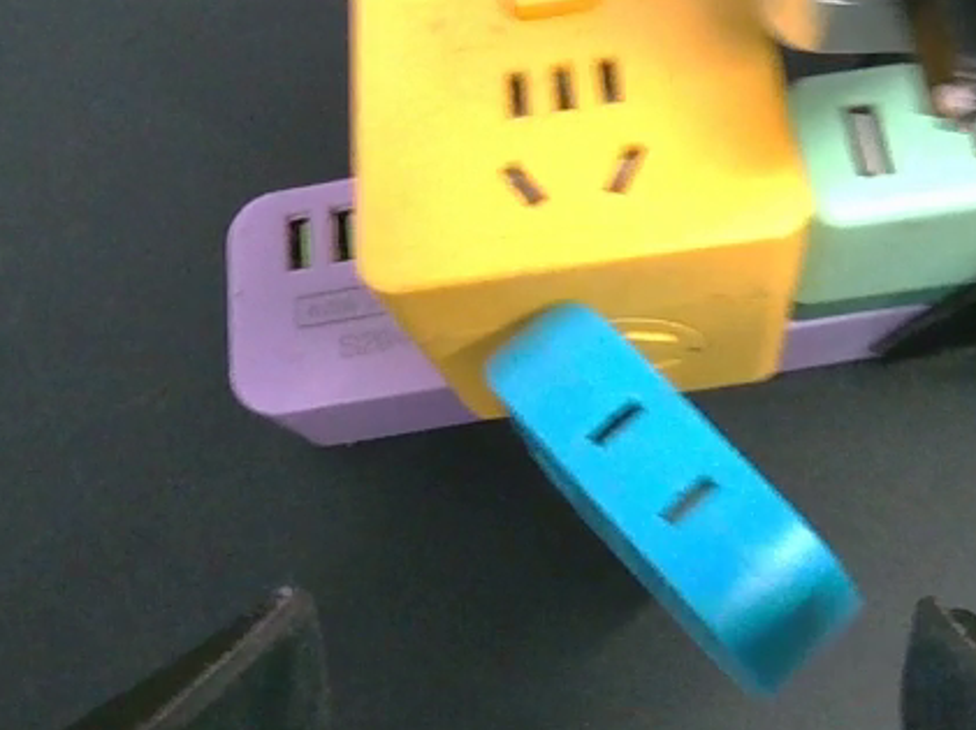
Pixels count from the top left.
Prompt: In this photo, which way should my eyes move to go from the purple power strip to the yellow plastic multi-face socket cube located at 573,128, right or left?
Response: right

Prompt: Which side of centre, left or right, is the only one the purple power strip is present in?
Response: left

